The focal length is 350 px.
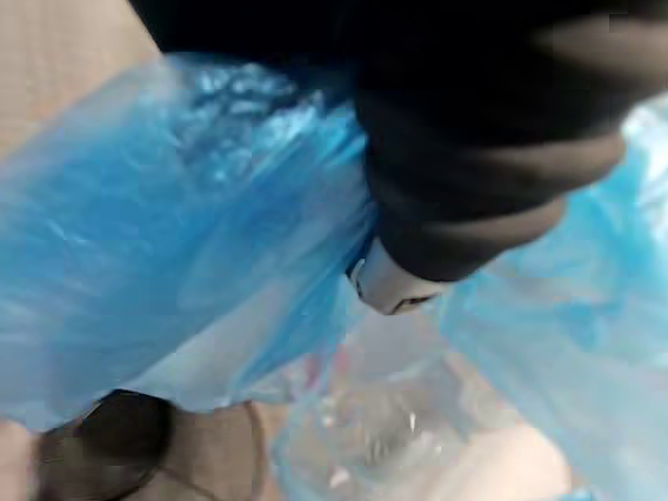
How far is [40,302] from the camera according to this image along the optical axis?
0.075 meters

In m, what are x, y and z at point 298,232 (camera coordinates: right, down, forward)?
(-0.009, -0.004, 0.085)

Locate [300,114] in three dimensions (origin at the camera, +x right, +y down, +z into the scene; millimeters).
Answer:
(-7, -27, 72)

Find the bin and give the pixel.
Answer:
(105, 448)

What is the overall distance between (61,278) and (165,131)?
0.036 metres

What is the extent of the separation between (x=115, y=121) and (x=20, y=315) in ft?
0.159

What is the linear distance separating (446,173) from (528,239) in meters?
0.022

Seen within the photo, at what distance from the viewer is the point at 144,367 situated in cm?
9.5

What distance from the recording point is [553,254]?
106 millimetres

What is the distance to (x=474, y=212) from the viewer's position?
0.203 ft

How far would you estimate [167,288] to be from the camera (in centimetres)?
7.8

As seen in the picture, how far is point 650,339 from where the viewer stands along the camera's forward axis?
10.9 centimetres

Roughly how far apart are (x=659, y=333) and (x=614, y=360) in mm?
15

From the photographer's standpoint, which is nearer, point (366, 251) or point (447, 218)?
point (447, 218)

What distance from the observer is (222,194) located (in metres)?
0.076

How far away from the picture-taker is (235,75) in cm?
7.0

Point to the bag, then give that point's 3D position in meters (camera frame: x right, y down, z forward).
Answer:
(164, 224), at (-0.036, -0.006, 0.075)
